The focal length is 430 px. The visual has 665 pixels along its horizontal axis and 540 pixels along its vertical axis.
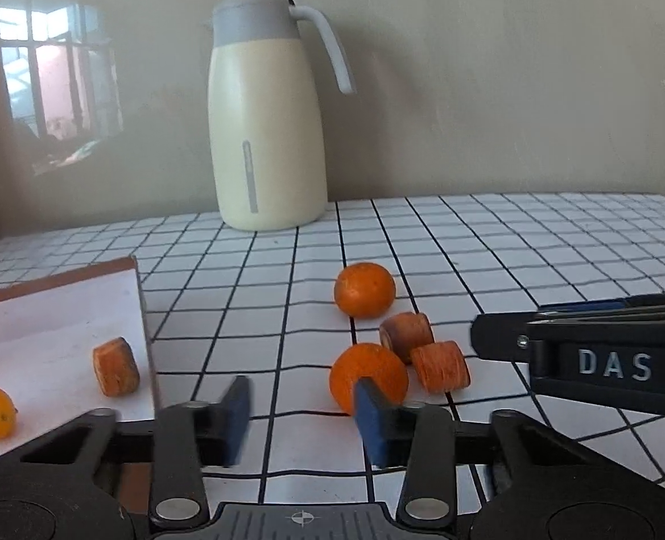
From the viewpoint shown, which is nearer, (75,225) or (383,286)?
(383,286)

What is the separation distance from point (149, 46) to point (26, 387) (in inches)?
19.51

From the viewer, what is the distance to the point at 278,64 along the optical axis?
16.30 inches

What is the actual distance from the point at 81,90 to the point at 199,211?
0.901 feet

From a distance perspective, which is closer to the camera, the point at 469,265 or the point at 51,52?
the point at 469,265

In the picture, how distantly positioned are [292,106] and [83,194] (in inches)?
15.21

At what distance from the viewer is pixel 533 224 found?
1.486ft

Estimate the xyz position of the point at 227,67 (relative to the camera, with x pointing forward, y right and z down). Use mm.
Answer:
(411, -109, -219)

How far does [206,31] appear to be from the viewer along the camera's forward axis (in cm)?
50.4

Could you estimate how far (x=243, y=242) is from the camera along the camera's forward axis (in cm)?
45.0

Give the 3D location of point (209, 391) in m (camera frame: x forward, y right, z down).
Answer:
(0.230, -0.070, 0.070)

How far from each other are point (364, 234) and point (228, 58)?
24.3 centimetres

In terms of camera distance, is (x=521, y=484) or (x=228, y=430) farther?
(x=228, y=430)

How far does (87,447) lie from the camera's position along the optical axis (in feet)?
0.231

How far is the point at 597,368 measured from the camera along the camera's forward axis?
0.082 metres

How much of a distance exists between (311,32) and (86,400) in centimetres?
47.8

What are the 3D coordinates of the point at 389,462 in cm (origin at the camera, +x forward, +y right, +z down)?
(9.7, 1.5, 4.7)

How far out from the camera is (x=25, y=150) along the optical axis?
21.69 inches

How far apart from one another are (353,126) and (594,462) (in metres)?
0.549

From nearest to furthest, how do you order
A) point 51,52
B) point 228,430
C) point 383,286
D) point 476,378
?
1. point 228,430
2. point 476,378
3. point 383,286
4. point 51,52

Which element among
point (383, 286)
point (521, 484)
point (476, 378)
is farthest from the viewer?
point (383, 286)

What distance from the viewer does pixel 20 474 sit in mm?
55

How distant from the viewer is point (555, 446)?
0.253 feet
